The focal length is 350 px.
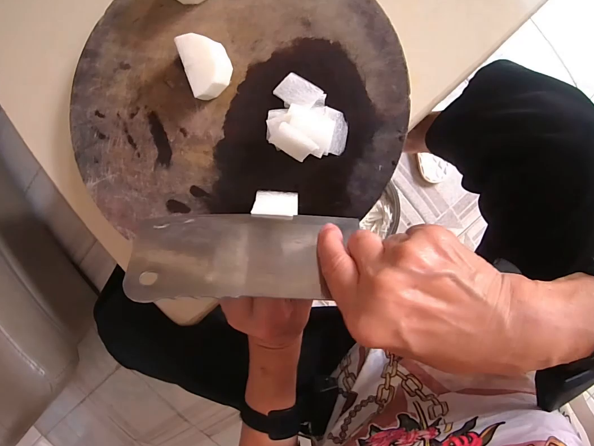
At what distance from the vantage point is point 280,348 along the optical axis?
306mm

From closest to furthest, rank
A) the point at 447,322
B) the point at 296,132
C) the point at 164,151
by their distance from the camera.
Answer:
1. the point at 447,322
2. the point at 296,132
3. the point at 164,151

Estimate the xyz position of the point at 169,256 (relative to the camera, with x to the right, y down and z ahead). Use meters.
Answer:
(-0.085, 0.022, 0.221)

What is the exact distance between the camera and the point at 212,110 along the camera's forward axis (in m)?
0.27

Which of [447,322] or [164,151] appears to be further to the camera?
[164,151]

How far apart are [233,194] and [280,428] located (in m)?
0.23

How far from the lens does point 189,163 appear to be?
280 millimetres

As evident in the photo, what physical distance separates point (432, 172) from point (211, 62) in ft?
2.06

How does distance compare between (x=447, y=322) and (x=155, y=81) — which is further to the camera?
(x=155, y=81)

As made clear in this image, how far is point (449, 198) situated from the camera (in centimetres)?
75.5

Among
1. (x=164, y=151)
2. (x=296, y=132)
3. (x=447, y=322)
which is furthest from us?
(x=164, y=151)

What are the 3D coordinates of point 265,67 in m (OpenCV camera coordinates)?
(-0.024, -0.127, 0.261)

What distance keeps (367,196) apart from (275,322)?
122 millimetres

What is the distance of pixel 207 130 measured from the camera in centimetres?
27.3

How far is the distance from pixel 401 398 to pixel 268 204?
221 mm

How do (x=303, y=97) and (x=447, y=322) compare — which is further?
(x=303, y=97)

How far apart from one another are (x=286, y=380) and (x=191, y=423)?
2.923 ft

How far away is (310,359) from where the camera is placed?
410 millimetres

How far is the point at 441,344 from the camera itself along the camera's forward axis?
0.16 meters

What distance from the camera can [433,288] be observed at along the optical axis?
16.6 cm

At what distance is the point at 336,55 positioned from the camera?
0.25 m

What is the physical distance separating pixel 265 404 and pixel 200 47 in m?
0.32

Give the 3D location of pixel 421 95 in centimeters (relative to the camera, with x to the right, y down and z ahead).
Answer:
(11.5, -11.8, 28.9)
